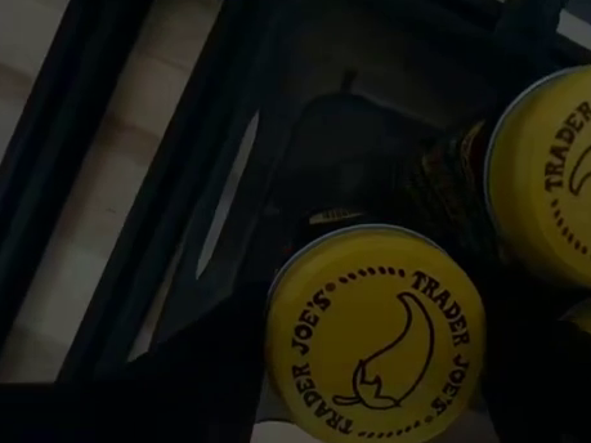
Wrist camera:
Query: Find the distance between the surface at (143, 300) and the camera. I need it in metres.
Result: 0.194
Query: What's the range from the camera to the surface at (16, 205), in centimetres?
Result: 18.4
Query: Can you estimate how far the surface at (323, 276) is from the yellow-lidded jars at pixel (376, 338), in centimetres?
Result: 1.7
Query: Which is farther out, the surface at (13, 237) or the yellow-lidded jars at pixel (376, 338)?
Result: surface at (13, 237)
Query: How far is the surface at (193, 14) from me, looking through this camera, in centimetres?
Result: 18.9
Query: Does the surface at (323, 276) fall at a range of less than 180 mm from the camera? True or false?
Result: true
